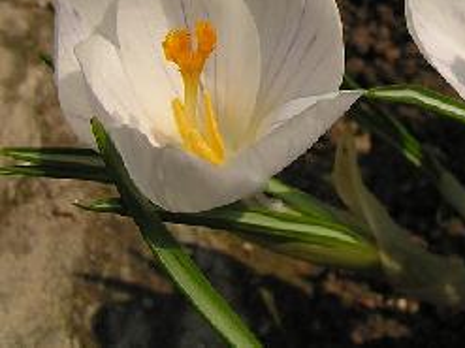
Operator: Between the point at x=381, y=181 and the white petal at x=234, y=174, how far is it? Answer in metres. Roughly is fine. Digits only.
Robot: 0.17
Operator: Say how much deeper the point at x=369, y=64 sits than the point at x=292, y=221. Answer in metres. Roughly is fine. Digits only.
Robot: 0.14
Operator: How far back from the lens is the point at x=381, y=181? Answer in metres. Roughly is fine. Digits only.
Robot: 0.58
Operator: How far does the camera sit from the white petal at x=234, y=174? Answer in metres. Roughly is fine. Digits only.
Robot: 0.42
